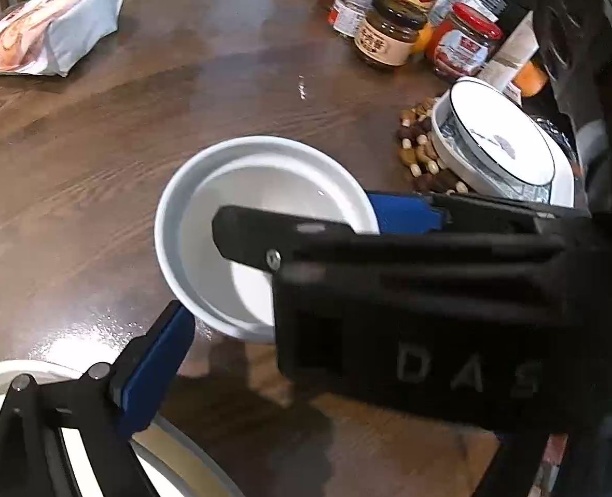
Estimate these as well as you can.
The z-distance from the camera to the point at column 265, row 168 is 13 centimetres.
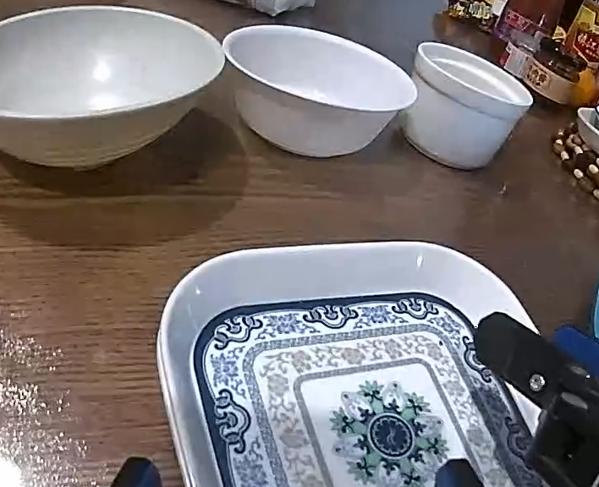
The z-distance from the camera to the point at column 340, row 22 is 53 centimetres.
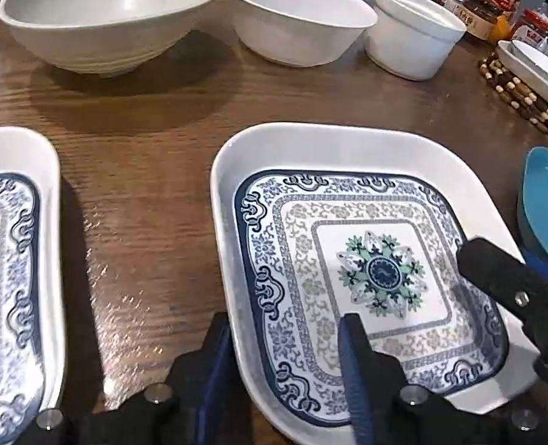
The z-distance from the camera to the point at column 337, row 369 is 12 centimetres.
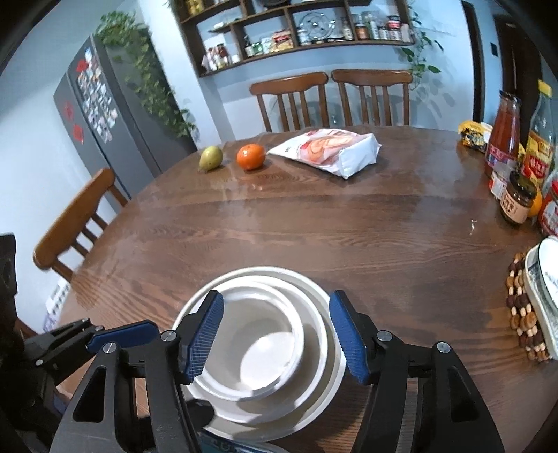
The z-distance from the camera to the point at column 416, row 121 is 100 centimetres.
